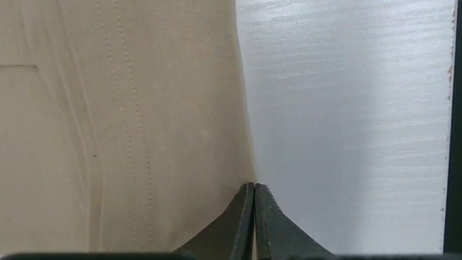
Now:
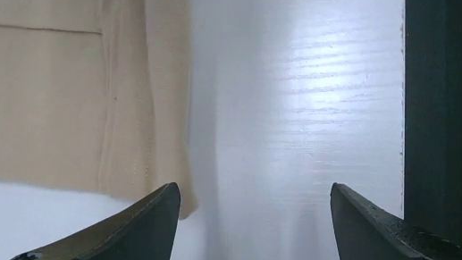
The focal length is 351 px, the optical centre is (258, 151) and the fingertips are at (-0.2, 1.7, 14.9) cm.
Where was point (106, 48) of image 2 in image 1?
[54, 85]
